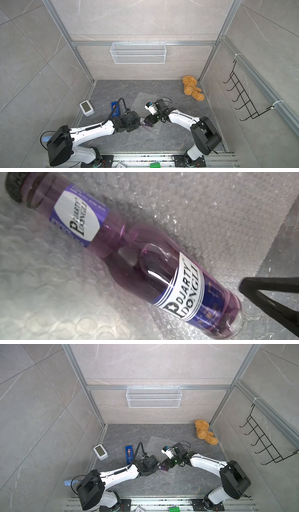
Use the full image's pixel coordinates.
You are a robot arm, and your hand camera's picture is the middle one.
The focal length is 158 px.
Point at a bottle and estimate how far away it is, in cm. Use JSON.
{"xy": [133, 256], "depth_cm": 10.3}
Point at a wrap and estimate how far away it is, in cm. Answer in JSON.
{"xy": [195, 194], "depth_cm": 17.9}
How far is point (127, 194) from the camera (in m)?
0.148
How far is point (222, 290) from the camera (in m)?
0.138
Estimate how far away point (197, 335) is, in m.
0.216
